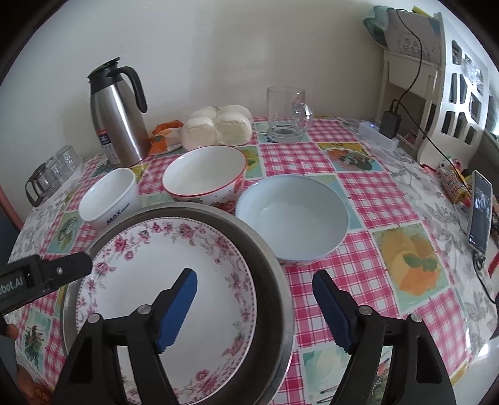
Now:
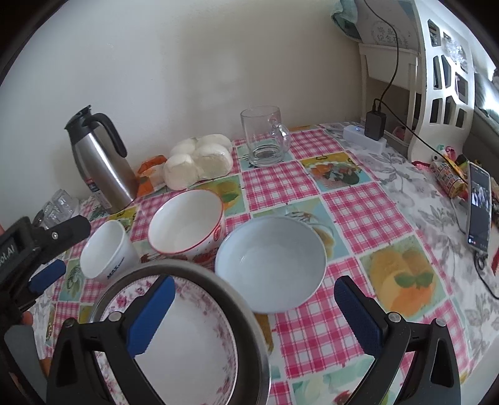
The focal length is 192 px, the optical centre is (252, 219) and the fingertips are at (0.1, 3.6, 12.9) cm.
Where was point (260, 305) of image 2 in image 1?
[281, 253]
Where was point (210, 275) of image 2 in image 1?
[232, 219]
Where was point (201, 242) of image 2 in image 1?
[220, 188]
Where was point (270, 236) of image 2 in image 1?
[292, 194]
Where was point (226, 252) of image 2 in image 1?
[248, 200]
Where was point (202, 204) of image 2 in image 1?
[224, 158]
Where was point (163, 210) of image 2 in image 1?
[183, 159]
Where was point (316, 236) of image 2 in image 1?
[340, 200]
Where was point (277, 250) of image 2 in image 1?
[299, 207]
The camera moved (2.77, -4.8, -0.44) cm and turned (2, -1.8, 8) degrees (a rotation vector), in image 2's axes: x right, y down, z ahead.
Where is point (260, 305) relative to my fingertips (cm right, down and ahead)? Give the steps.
In image 1: (281, 253)
Lens distortion: too large to triangulate
Depth by eye ≈ 17.4 cm
Right of the camera ≈ 0.7 cm
Down from the camera ≈ 8.4 cm
Offset = (right, down, depth) - fingertips = (0.7, 8.4, 17.4) - (0.1, 3.6, 12.9) = (0.6, 4.8, 4.5) cm
Between the fingers? no
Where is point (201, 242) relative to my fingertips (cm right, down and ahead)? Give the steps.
In image 1: (220, 188)
Lens distortion: small
Corrected for the turn = (220, 188) rotated by (-2, 1.8, -8) degrees = (223, 199)
Disparity in y = 199 - 242 = -43 px
Pixels from centre = 199 - 219 = -20 px
Depth = (focal length · move down - pixels from centre · move ahead) / disparity = (192 · (-4.8) - (-20) · (-0.44)) / (-43) = (-921.6 - 8.8) / (-43) = -930.4 / (-43) = 21.6 cm
Right of the camera ≈ -6.1 cm
Down from the camera ≈ 2.7 cm
Offset = (right, down, depth) - fingertips = (-6.1, 2.7, 21.6) - (0.1, 3.6, 12.9) = (-6.2, -0.9, 8.7) cm
Between the fingers? no
